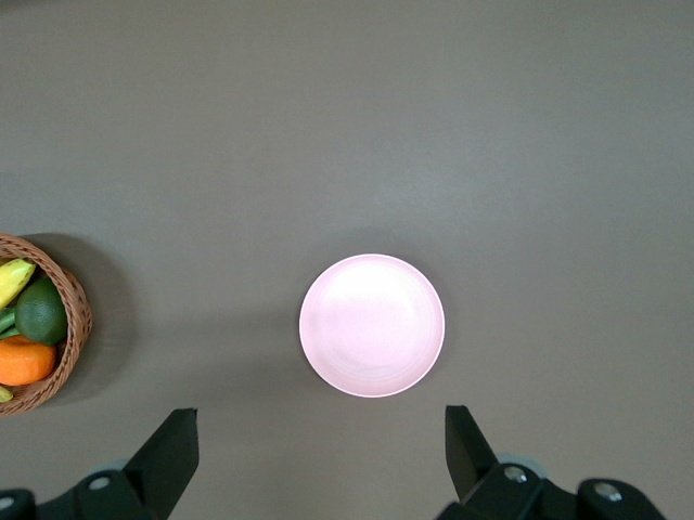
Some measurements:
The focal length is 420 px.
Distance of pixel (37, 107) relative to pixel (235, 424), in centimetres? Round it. The vector from pixel (235, 424) to pixel (37, 107) has a length of 53 cm.
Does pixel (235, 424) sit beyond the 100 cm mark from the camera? No
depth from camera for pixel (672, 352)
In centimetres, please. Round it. The z-distance from the camera to pixel (672, 352) is 58 cm.
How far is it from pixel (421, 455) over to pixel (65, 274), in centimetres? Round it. A string stretched from pixel (421, 455) to pixel (65, 274) would measure 56 cm.
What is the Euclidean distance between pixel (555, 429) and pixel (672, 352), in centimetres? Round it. The actual distance between pixel (555, 429) and pixel (672, 352) is close to 19 cm.
